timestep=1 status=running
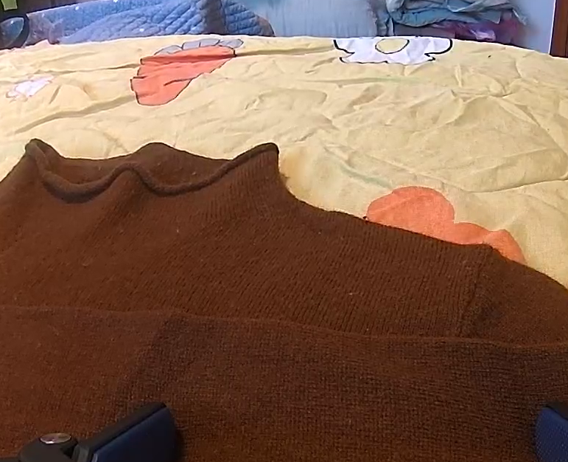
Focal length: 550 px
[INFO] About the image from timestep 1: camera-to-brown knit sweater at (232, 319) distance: 180 mm
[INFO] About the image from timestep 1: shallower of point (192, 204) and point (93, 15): point (192, 204)
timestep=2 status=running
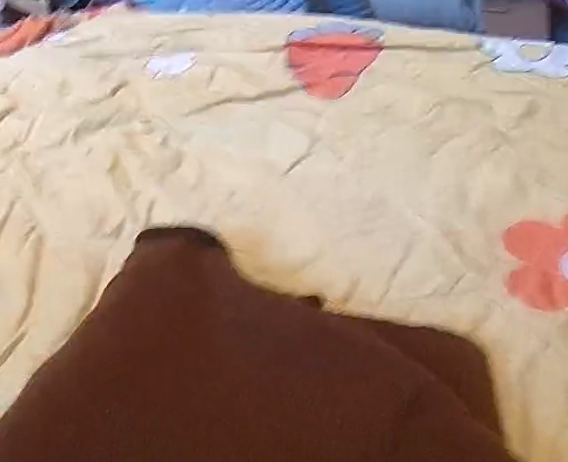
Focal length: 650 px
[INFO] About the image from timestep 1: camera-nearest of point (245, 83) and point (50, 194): point (50, 194)
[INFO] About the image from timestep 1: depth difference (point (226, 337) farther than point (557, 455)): 65 mm
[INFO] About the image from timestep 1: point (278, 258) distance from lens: 210 mm
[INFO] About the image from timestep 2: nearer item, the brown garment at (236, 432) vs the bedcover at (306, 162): the brown garment
